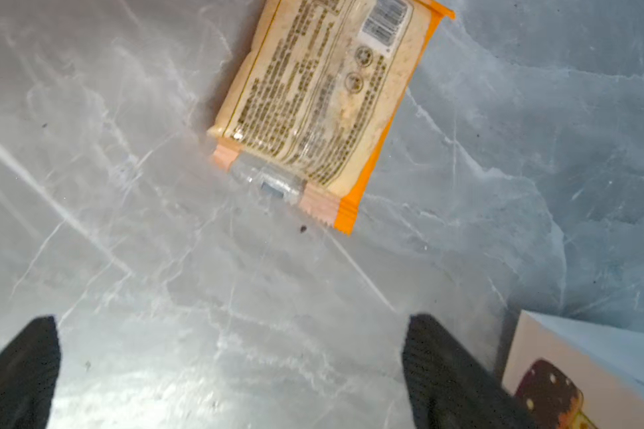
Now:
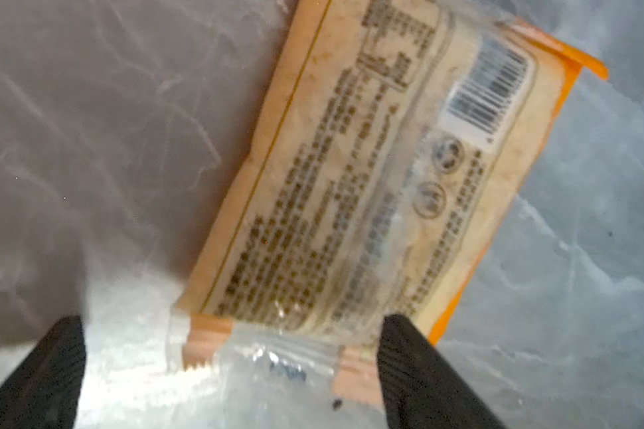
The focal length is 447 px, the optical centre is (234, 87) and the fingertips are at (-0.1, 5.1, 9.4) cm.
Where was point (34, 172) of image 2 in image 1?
[129, 52]
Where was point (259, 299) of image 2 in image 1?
[256, 128]
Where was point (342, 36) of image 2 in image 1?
out of view
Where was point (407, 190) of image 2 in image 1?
[341, 75]
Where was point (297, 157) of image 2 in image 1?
[278, 45]
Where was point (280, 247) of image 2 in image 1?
[269, 97]
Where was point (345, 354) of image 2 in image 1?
[307, 187]
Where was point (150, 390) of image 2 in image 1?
[187, 200]
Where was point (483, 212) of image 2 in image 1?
[386, 94]
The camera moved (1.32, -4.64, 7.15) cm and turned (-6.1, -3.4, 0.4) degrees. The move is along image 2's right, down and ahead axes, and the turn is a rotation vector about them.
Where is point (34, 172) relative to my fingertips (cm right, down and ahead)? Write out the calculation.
Match in image 1: (129, 52)
Lens distortion: small
Corrected for the turn = (129, 52) rotated by (6.1, 3.4, -0.4) degrees = (155, 5)
Shift in y = 5 - 172 = -167 px
Pixels from centre = 5 - 87 = -82 px
Depth = (focal length * move down - pixels from centre * move ahead) / shift = (447 * (-4.64) - (-82) * 7.15) / (-167) = (-2074.08 - (-586.3)) / (-167) = -1487.78 / (-167) = 8.9 cm
Right of the camera = (x - centre x) * depth / focal length = (34 - 234) * 8.9 / 447 = -4.0 cm
Down from the camera = (y - centre y) * depth / focal length = (172 - 87) * 8.9 / 447 = 1.7 cm
From the fingertips = (right, down, depth) - fingertips = (-4.0, 1.7, 8.9) - (-0.1, 5.1, 9.4) = (-3.9, -3.4, -0.5) cm
Between the fingers? no
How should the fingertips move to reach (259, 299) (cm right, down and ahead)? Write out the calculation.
Match in image 1: (256, 128)
Lens distortion: small
Corrected for the turn = (256, 128) rotated by (6.1, 3.4, -0.4) degrees = (283, 80)
Shift in y = 80 - 299 = -219 px
Pixels from centre = 80 - 87 = -7 px
Depth = (focal length * move down - pixels from centre * move ahead) / shift = (447 * (-4.64) - (-7) * 7.15) / (-219) = (-2074.08 - (-50.05)) / (-219) = -2024.03 / (-219) = 9.2 cm
Right of the camera: about 0.5 cm
Down from the camera: about 4.1 cm
From the fingertips = (right, down, depth) - fingertips = (0.5, 4.1, 9.2) - (-0.1, 5.1, 9.4) = (0.6, -1.0, -0.2) cm
Between the fingers? yes
